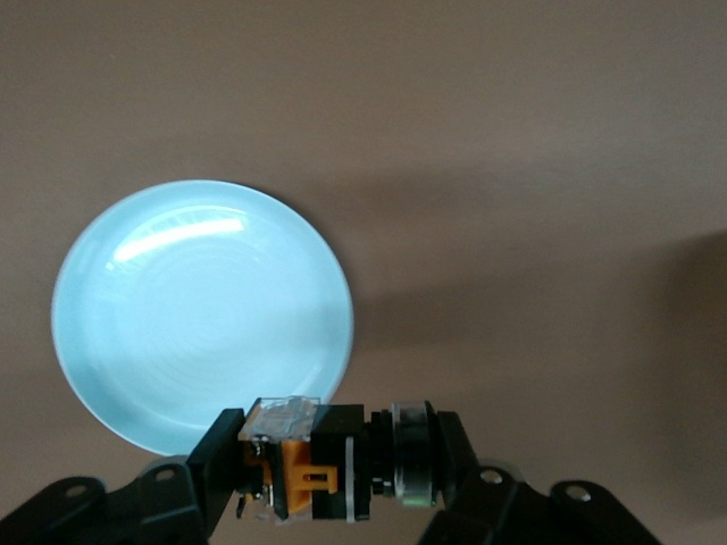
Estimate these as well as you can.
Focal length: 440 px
[INFO] Distance (the point at (567, 108), the orange switch seen at (308, 466)) (centimetres): 30.5
[INFO] range to the orange switch seen at (308, 466) (centimetres): 13.5
[INFO] estimated depth of the plate seen at (192, 307) (centimetres): 29.3
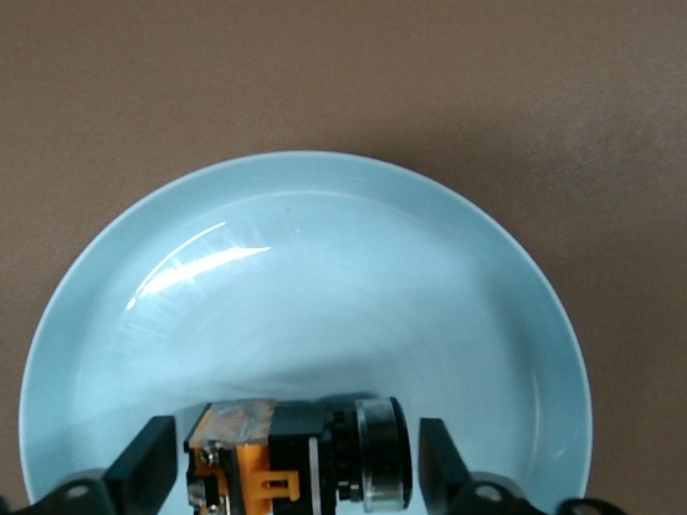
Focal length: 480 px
[INFO] Distance (the pale blue plate seen at (297, 276), the orange switch seen at (292, 465)) (centimetres): 6.0
[INFO] range to the orange switch seen at (292, 465) (centimetres): 13.7
[INFO] estimated depth of the pale blue plate seen at (297, 276) (centimetres): 16.3
